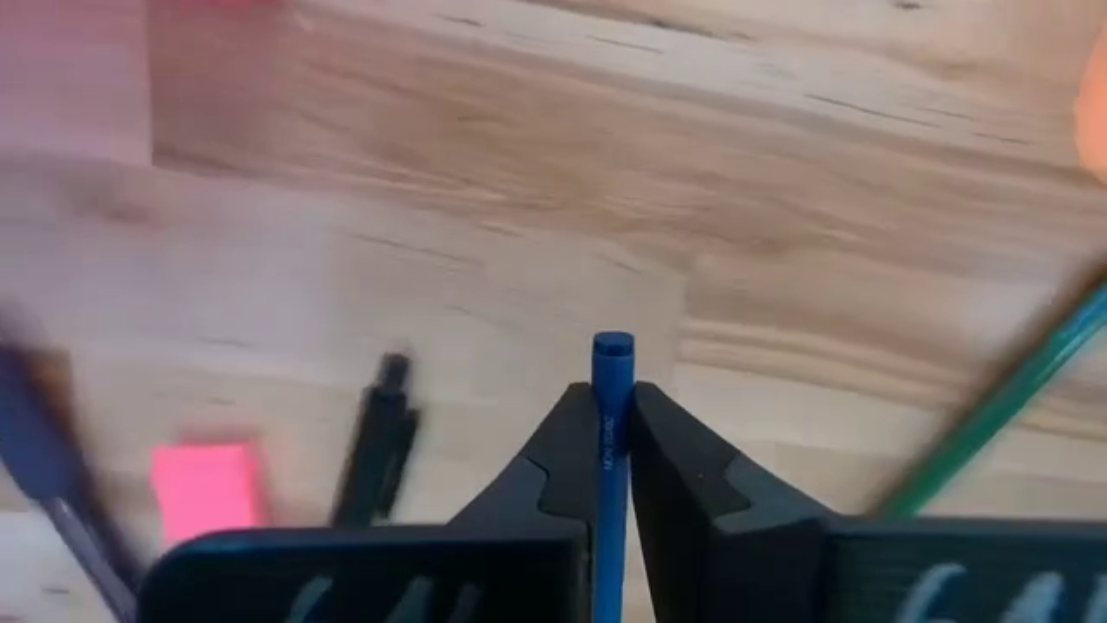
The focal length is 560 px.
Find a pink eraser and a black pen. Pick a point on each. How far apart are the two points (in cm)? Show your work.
Pink eraser: pixel (204, 481), depth ≈ 13.4 cm
Black pen: pixel (372, 440), depth ≈ 13.3 cm
Gap in the image plane ≈ 4.2 cm
Depth gap = 13.4 - 13.3 = 0.1 cm
Distance = sqrt(gap in the image plane^2 + depth gap^2) = sqrt(4.2^2 + 0.1^2) = 4.2 cm
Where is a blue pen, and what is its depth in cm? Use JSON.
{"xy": [609, 371], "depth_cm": 10.2}
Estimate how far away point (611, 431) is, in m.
0.10
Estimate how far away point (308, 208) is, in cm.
12.0
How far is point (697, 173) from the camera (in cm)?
12.2
